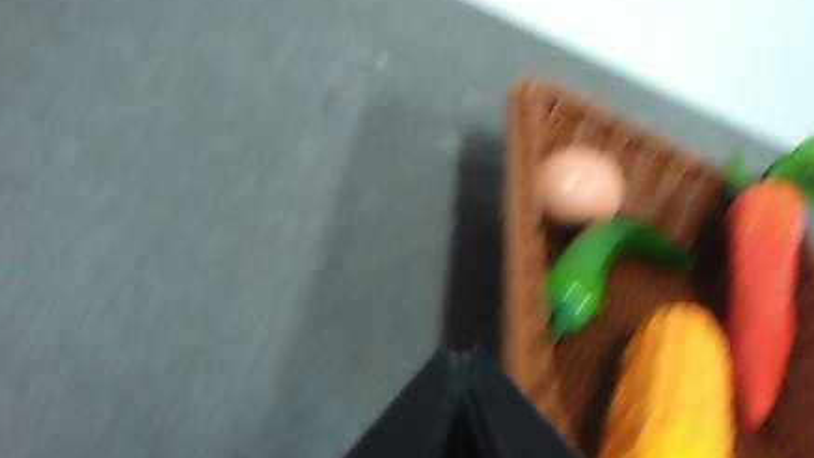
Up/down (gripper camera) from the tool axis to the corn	down
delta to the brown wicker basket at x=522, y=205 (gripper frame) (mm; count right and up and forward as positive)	(25, -70, 226)
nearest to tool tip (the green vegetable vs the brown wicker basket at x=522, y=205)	brown wicker basket
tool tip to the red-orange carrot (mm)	359
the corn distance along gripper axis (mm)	142
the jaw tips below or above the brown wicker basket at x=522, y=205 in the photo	below
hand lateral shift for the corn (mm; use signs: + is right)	73
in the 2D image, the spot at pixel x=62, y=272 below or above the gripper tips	above
